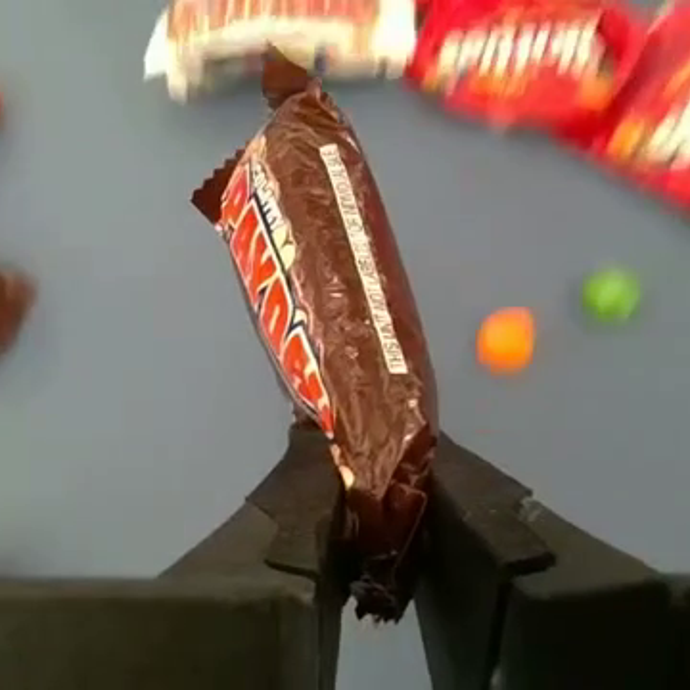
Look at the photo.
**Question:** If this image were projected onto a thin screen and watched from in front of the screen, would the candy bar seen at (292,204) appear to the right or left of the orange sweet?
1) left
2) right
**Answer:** 1)

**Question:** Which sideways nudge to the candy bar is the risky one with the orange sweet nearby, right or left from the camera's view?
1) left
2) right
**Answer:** 2)

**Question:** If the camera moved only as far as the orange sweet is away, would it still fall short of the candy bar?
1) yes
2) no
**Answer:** 2)

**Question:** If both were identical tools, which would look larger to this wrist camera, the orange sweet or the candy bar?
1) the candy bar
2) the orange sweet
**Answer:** 1)

